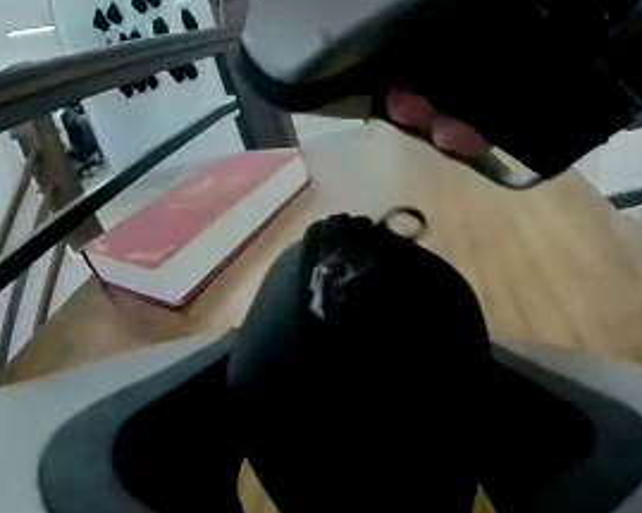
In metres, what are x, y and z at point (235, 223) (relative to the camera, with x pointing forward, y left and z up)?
(0.397, 0.095, 0.035)

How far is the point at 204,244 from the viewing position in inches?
14.28

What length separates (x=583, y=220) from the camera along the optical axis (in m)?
0.271

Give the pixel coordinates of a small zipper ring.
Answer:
(399,225)

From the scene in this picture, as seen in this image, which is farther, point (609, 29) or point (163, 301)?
point (163, 301)

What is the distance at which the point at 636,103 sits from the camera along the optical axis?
0.084 m

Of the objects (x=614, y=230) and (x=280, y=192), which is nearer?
(x=614, y=230)

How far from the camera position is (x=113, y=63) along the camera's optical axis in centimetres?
52.4

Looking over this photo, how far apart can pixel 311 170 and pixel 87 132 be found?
390.7cm

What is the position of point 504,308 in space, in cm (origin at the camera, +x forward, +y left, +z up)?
(23.6, -12.5, -4.1)

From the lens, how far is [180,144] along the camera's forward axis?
756mm

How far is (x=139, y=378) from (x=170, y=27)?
12.032 ft

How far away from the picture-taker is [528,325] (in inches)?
8.61

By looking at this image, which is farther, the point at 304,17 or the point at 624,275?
the point at 624,275

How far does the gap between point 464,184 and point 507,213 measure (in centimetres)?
7.8

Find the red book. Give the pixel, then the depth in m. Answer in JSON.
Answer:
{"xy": [201, 230], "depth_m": 0.359}

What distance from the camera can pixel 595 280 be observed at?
22.2cm

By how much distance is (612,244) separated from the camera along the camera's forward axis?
0.783 feet

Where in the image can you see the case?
(363, 444)

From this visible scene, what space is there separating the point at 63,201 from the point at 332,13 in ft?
7.366
